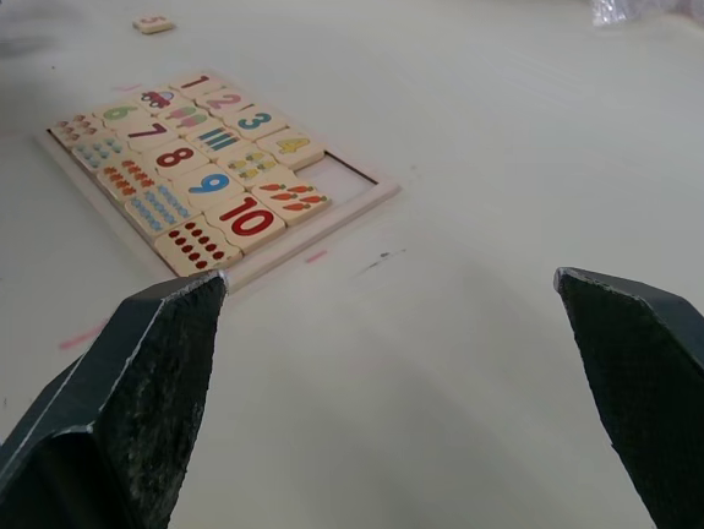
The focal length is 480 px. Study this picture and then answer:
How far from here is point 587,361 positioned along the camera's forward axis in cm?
9.3

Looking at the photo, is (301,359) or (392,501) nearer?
(392,501)

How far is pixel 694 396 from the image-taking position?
64 mm

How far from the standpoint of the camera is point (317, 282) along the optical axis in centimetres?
21.0

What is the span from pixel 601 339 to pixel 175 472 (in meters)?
0.08

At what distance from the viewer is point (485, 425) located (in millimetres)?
161

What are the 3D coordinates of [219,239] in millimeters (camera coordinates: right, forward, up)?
(-62, 222, 12)

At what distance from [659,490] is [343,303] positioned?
0.14 metres

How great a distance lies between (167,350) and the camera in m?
0.07

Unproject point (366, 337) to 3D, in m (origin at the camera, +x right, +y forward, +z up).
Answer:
(0.006, 0.189, -0.029)

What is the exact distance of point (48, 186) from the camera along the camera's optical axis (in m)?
0.26

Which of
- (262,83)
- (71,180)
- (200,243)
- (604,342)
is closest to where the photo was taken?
(604,342)

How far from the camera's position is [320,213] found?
240 mm

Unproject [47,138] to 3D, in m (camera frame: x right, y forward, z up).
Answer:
(-0.193, 0.293, 0.079)

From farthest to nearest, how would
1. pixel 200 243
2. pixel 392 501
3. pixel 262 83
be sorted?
pixel 262 83, pixel 200 243, pixel 392 501

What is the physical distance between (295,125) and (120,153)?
105 mm

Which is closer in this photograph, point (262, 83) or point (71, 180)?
point (71, 180)

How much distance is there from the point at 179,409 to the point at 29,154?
0.927 ft

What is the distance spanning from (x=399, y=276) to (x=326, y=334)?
0.04 metres

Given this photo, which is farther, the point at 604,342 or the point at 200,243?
the point at 200,243

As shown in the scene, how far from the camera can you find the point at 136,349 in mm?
64

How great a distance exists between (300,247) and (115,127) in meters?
0.17

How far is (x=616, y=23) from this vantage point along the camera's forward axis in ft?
1.33
